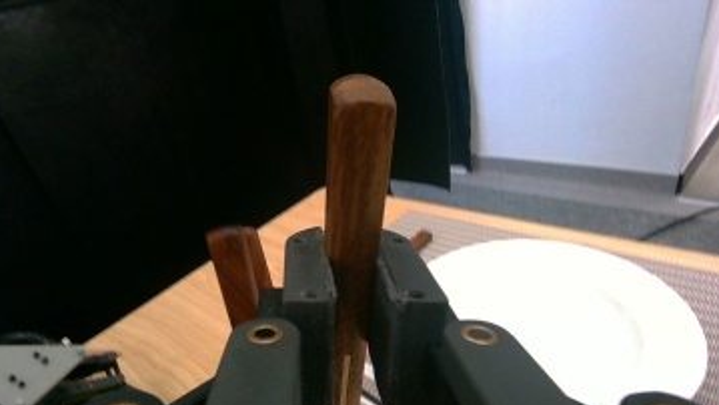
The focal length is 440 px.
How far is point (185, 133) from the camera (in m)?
1.333
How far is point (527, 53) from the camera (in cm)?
165.0
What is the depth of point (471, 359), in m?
0.064
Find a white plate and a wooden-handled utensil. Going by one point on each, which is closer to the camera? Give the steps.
White plate: pixel (603, 325), depth ≈ 33.8 cm
Wooden-handled utensil: pixel (365, 153), depth ≈ 7.7 cm
Comparison: 7.7 < 33.8
Answer: wooden-handled utensil
